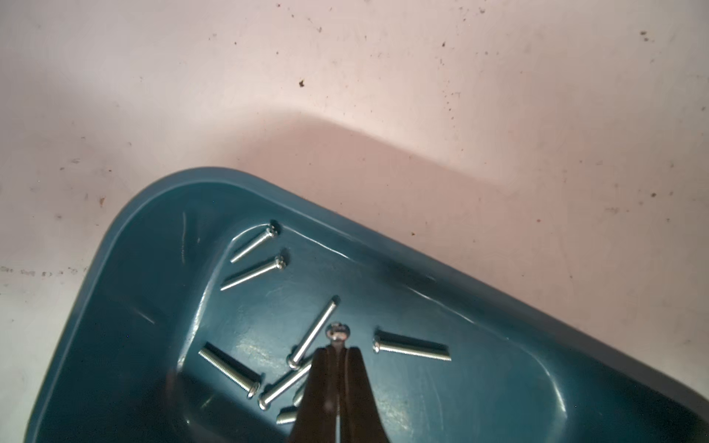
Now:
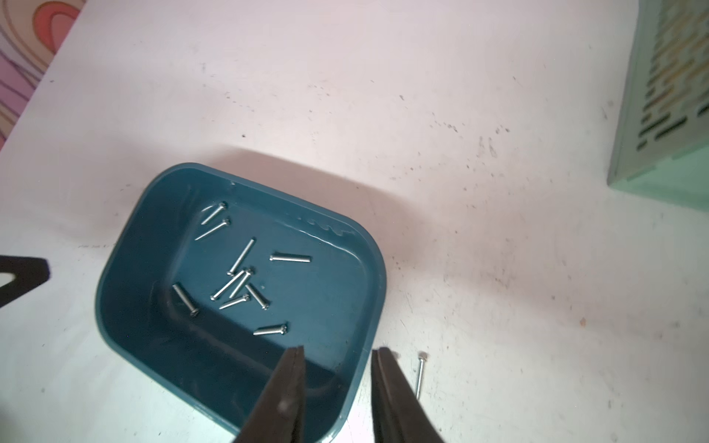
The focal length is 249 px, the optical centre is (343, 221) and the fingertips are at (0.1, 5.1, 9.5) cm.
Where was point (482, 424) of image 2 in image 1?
out of view
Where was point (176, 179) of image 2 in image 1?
[177, 200]
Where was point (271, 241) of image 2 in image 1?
[369, 308]
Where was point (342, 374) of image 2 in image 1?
out of view
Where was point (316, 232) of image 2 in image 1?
[456, 303]
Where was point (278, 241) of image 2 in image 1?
[383, 309]
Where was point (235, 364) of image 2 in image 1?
out of view
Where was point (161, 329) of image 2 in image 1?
out of view
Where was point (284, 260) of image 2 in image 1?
[400, 352]
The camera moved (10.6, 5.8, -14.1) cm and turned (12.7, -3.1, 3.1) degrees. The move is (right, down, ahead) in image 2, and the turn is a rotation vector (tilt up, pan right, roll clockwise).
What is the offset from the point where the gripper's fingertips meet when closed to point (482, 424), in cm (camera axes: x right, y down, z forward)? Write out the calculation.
In image 1: out of view, so can't triangulate
Estimated depth ≈ 20.7 cm
Right of the camera ≈ 11.6 cm
Down from the camera ≈ 15.8 cm
From the fingertips = (right, down, depth) − fingertips = (11.6, 15.8, 20.7) − (0.1, 5.1, 9.5) = (11.5, 10.7, 11.2) cm
Between the fingers? no
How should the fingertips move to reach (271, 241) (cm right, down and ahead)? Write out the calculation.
In image 1: (369, 308)
Lens distortion: small
Without the rotation = (369, 308) rotated by (-12.7, 3.1, -3.1) degrees = (393, 375)
Disparity in y = 375 − 241 = 134 px
Pixels from centre = 375 − 221 = 154 px
Depth = (focal length × move down − pixels from centre × move ahead) / disparity = (249 × 5.8 − 154 × (-14.1)) / 134 = (1444.2 − (-2171.4)) / 134 = 3615.6 / 134 = 27.0 cm
Right of the camera ≈ -7.8 cm
Down from the camera ≈ 2.0 cm
From the fingertips = (right, down, depth) − fingertips = (-7.8, 2.0, 27.0) − (0.1, 5.1, 9.5) = (-7.9, -3.1, 17.5) cm
Between the fingers? no
